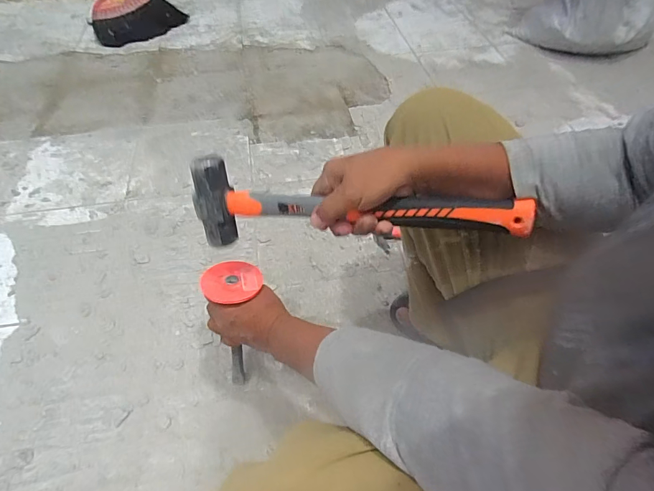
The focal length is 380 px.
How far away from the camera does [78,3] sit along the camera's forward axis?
162.1 centimetres

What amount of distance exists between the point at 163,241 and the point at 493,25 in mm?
1496

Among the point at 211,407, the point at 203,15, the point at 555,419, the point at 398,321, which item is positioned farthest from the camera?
the point at 203,15

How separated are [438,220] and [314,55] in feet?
3.987

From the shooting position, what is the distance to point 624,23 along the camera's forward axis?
4.154 feet

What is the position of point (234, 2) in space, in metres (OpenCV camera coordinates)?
(-0.389, -1.023, 1.620)

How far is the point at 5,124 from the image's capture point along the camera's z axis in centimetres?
110.4

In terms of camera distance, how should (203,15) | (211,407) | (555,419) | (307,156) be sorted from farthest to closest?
(203,15) > (307,156) > (211,407) > (555,419)

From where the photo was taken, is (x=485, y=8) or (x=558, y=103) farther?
(x=485, y=8)

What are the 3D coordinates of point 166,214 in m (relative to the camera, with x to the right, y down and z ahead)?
(-0.369, -0.072, 0.881)

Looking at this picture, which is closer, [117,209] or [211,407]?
[211,407]

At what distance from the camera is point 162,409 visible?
616 millimetres

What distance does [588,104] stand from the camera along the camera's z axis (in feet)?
3.845

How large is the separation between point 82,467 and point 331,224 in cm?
53.0

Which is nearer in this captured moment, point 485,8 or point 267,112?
point 267,112

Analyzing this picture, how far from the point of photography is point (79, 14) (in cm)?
156.8

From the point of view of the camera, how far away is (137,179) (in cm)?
94.2

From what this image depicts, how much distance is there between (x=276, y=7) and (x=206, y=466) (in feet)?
5.386

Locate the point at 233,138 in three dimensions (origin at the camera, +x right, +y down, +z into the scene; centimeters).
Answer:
(-26.1, -29.9, 107.1)

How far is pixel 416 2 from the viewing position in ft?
5.700

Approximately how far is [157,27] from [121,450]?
146.2 centimetres

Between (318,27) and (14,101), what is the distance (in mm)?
1057

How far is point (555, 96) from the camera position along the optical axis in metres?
1.206
